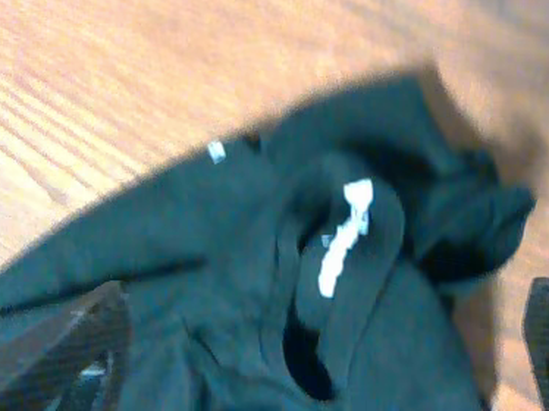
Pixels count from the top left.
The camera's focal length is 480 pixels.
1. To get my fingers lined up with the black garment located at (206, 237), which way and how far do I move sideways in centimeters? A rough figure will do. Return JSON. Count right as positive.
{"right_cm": -8}
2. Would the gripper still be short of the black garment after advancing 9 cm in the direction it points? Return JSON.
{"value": true}
